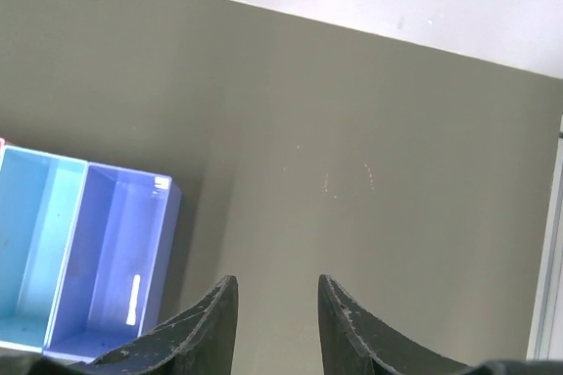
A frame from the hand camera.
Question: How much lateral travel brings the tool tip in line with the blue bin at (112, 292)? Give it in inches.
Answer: Roughly 6.9 inches to the left.

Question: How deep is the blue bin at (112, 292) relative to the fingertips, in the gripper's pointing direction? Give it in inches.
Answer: 4.9 inches forward.

